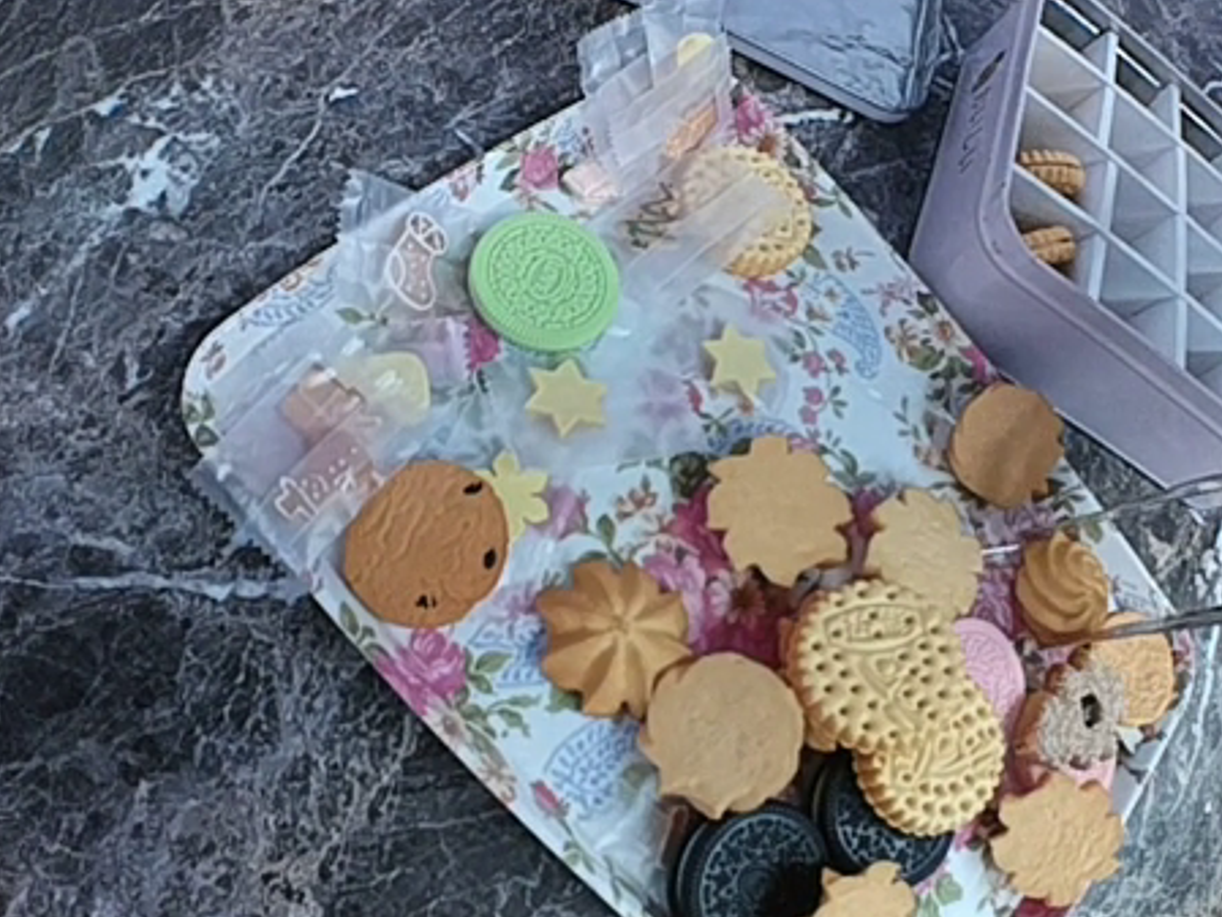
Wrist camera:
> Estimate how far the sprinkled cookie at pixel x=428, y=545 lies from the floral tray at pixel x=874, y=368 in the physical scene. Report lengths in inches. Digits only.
6.3
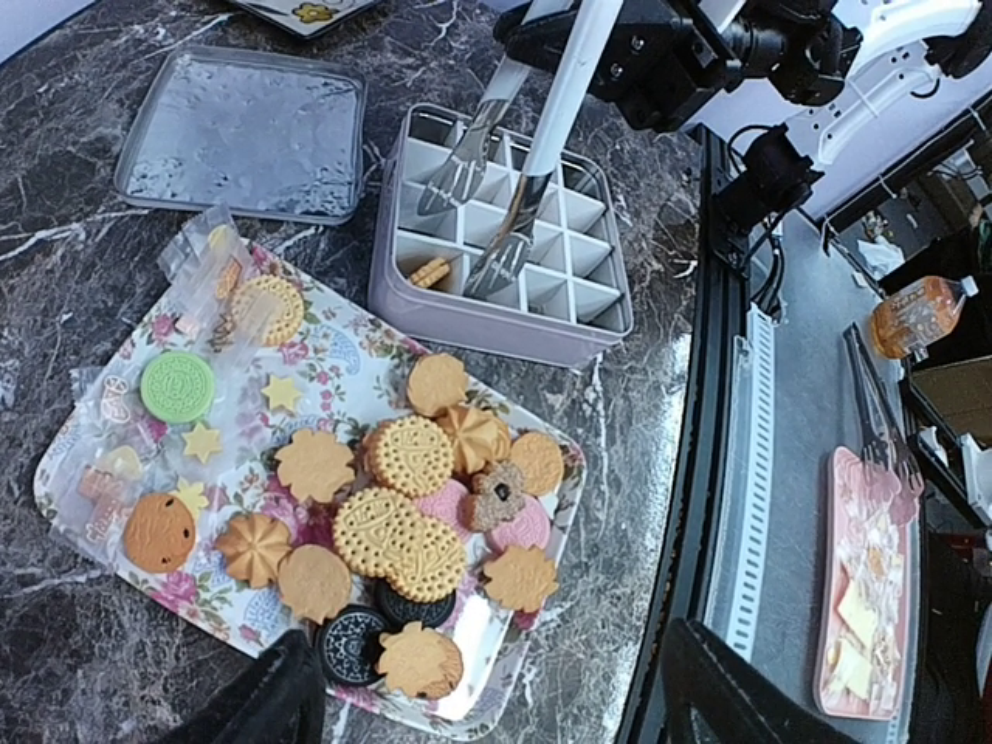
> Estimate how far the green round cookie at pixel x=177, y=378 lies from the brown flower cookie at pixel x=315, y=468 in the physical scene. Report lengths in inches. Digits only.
3.8
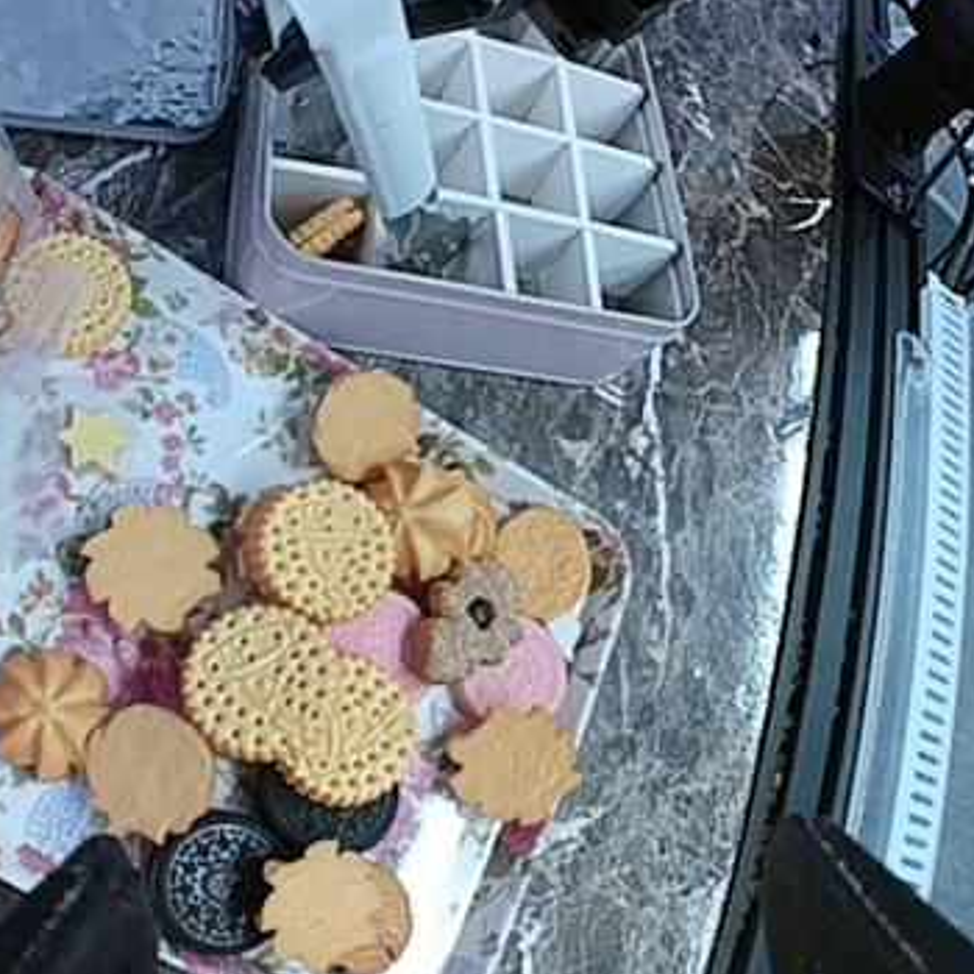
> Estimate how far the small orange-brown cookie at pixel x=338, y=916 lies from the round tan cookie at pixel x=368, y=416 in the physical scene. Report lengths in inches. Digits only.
6.7
